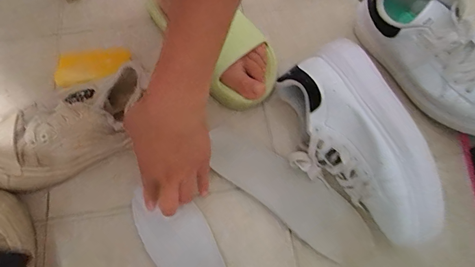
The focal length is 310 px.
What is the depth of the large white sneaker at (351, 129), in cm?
37.3
